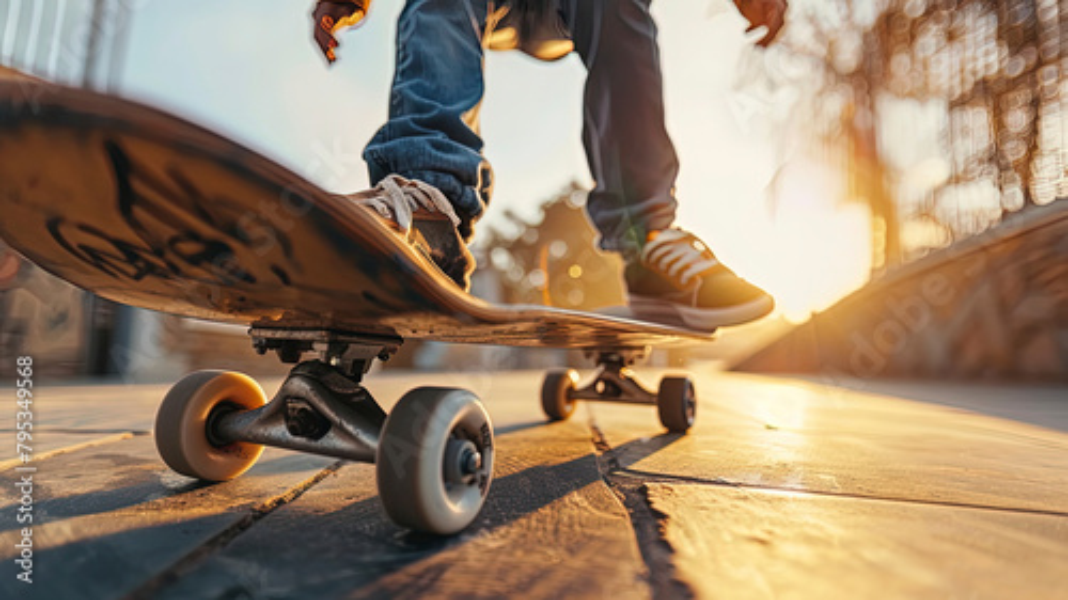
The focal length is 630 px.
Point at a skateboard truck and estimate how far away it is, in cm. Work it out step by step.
Position in the image: (336, 425)
Edges: (169, 391), (490, 460)
Size in the image = sqrt((490 - 169)^2 + (460 - 391)^2) = 328 px
True size ≈ 18.6 cm
Depth = focal length * true size / size in the image = 630 * 18.6 / 328 = 35.7 cm
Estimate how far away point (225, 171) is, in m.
0.259
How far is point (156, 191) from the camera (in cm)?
26.5
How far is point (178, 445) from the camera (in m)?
0.398
